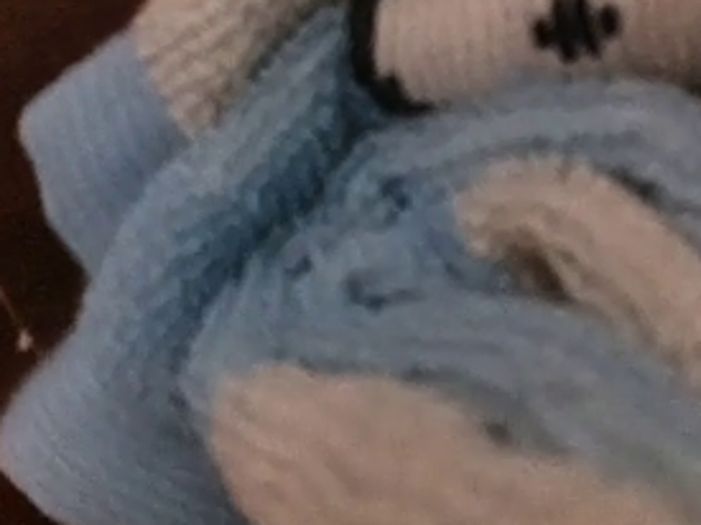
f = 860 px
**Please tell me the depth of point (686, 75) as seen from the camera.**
From the lens, point (686, 75) is about 0.055 m away.

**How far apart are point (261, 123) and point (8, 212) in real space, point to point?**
Point (261, 123) and point (8, 212) sit about 0.025 m from each other.

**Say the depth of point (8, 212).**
The distance between the camera and point (8, 212) comes out to 0.070 m.

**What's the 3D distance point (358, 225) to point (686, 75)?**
Measured in 3D, the distance from point (358, 225) to point (686, 75) is 0.025 m.

